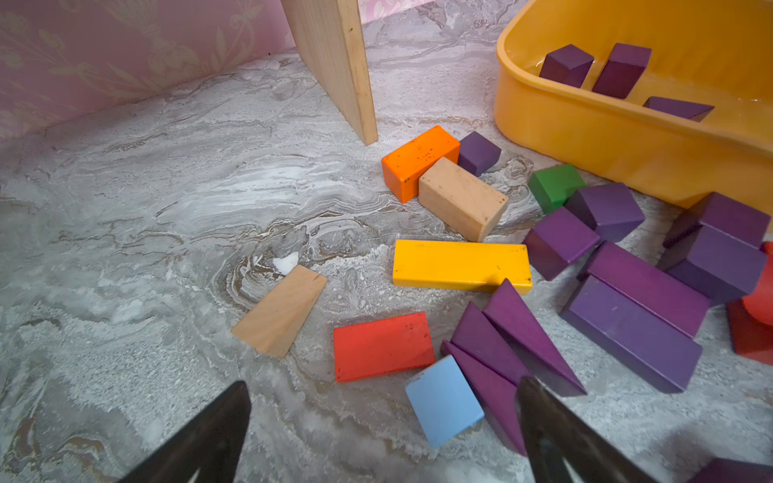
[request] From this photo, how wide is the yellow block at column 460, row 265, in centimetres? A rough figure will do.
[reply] 3 cm.
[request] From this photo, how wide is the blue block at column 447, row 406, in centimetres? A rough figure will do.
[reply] 3 cm.
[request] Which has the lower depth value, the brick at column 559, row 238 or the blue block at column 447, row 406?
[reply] The blue block.
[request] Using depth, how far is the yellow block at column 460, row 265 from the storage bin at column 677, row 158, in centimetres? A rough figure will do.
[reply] 15 cm.
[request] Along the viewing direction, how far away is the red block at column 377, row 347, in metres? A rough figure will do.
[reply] 0.17 m.
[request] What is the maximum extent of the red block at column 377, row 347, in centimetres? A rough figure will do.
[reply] 6 cm.
